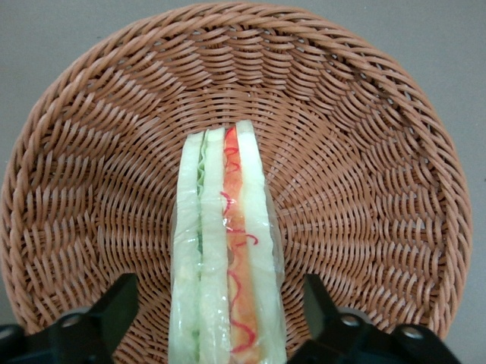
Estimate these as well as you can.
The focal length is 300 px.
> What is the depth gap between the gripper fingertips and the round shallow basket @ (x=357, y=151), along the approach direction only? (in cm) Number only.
6.7
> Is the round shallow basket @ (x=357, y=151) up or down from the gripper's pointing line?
up
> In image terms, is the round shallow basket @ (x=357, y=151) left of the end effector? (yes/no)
No.
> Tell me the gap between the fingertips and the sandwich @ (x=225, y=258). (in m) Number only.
0.034
